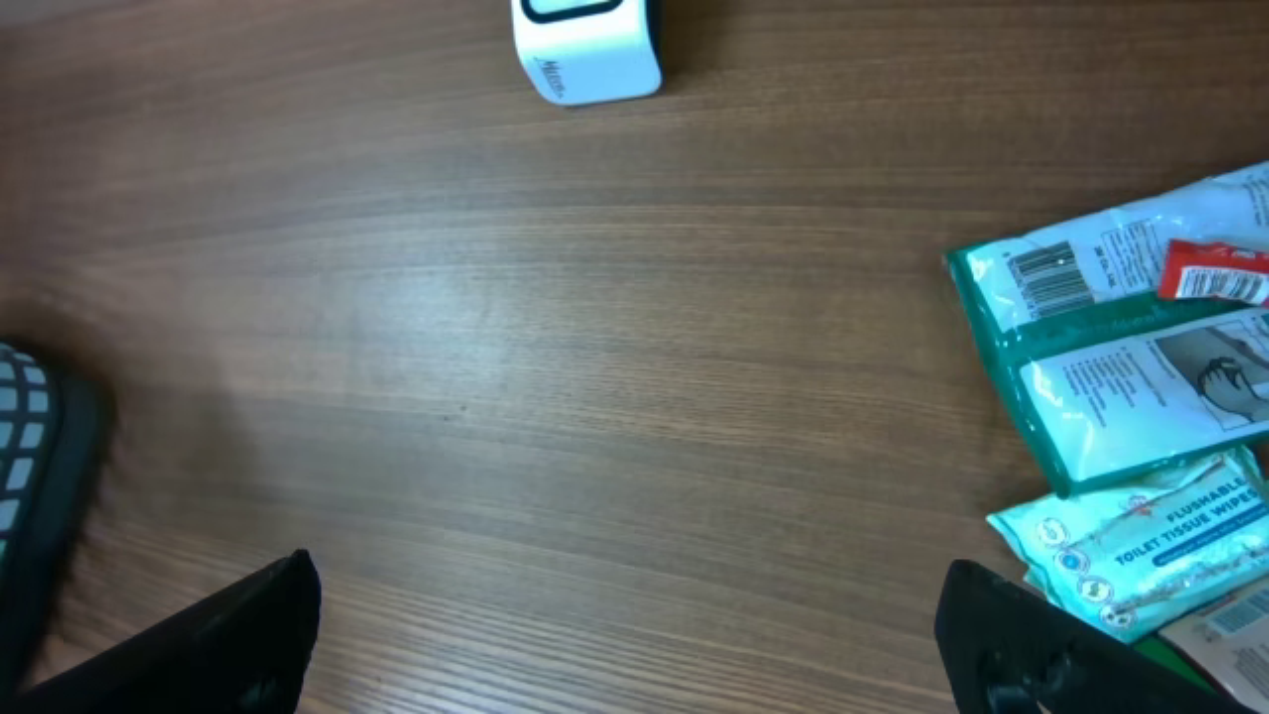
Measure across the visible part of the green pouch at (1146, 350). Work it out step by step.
True size ≈ 12.9 cm
Edge pixels: (1106, 210), (1178, 462)
Size in the image = sqrt((1178 - 1106)^2 + (462 - 210)^2) = 262 px
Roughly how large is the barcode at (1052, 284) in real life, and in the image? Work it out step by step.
True size ≈ 3.4 cm
Edge pixels: (1037, 251), (1064, 310)
Size in the image = sqrt((1064 - 1037)^2 + (310 - 251)^2) = 65 px
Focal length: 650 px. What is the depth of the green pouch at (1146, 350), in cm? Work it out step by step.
Depth = focal length * true size / size in the image = 650 * 12.9 / 262 = 32.0 cm
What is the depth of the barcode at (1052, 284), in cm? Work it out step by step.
Depth = focal length * true size / size in the image = 650 * 3.4 / 65 = 34.0 cm
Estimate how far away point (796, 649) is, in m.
0.365
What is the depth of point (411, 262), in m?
0.489
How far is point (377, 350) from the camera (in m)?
0.488
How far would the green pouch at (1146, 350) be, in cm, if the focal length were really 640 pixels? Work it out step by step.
Depth = focal length * true size / size in the image = 640 * 12.9 / 262 = 31.5 cm
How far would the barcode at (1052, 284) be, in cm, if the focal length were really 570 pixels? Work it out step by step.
Depth = focal length * true size / size in the image = 570 * 3.4 / 65 = 29.8 cm
